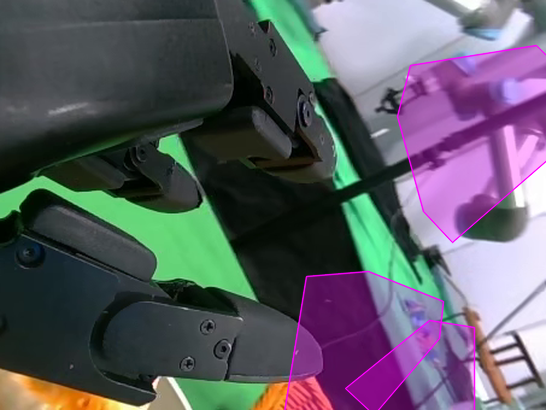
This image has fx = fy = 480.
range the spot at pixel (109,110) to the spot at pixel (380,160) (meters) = 1.247
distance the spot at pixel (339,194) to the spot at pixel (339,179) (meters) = 0.099
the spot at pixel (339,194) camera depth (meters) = 0.789
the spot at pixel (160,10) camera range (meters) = 0.064
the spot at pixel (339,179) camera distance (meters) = 0.882
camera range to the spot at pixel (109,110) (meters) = 0.057
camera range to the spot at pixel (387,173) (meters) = 0.767
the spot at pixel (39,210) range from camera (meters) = 0.068
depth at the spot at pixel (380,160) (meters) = 1.263
